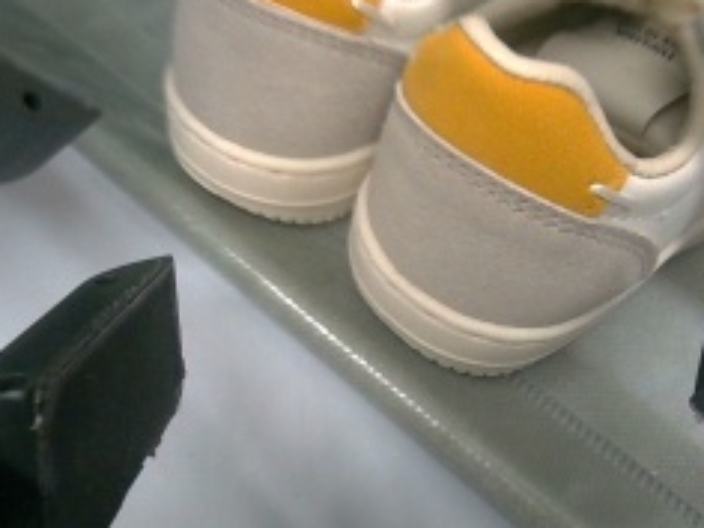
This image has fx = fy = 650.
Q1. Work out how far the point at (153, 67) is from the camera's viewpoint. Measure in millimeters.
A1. It's about 188 mm away.

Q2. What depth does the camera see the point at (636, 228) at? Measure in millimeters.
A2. I'd say 112 mm.

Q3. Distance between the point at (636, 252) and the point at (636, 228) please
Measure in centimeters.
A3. 0.6 cm or so.

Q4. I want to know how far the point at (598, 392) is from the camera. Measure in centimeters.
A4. I'd say 14.6 cm.

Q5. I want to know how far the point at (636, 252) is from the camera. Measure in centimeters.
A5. Close to 11.7 cm.

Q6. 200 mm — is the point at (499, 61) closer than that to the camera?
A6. Yes.

